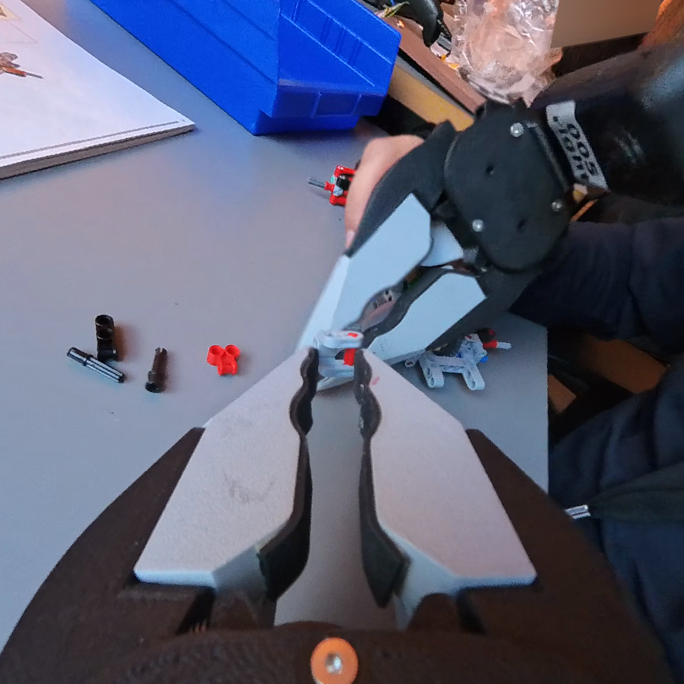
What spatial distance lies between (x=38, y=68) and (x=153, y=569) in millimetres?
386

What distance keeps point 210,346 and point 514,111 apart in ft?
0.588

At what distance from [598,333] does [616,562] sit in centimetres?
24.6

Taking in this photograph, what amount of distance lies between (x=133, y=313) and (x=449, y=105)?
0.506 m

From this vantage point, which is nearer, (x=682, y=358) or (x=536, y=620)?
(x=536, y=620)

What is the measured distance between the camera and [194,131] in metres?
0.355

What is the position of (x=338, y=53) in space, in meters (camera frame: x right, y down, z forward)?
(-0.004, -0.334, 0.519)

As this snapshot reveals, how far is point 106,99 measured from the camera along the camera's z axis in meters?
0.320

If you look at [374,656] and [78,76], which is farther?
[78,76]

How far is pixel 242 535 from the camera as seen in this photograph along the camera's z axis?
66 mm

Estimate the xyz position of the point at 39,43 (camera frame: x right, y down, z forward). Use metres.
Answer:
(-0.231, -0.222, 0.332)

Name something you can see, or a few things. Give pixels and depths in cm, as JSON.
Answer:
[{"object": "light grey beam", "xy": [334, 352], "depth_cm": 14.8}]

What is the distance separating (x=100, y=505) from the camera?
13.7 cm

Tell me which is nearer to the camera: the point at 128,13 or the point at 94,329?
the point at 94,329

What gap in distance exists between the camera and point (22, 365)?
0.526 feet

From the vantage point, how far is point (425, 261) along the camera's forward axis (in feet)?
0.687

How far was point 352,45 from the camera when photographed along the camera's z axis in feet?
1.657

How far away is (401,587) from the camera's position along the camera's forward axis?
6.6 cm
